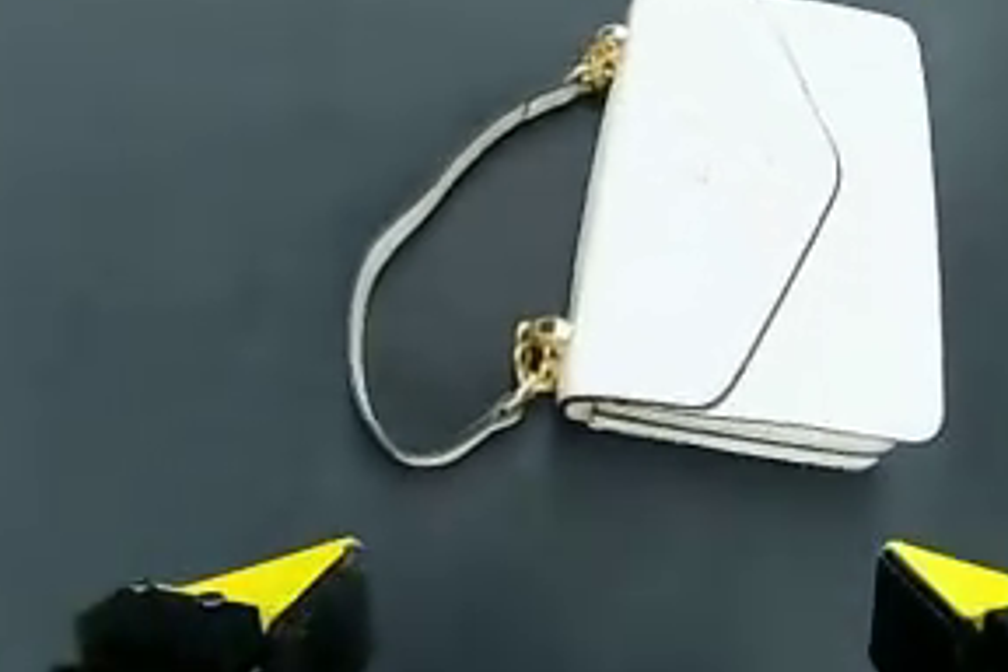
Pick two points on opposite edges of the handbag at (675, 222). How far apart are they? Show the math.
True size: about 22.7 cm
Opposite edges: (393, 222), (932, 222)
Apparent size = 932 - 393 = 539 px
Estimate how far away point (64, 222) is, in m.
0.29
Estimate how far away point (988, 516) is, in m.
0.30
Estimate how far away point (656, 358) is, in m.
0.25
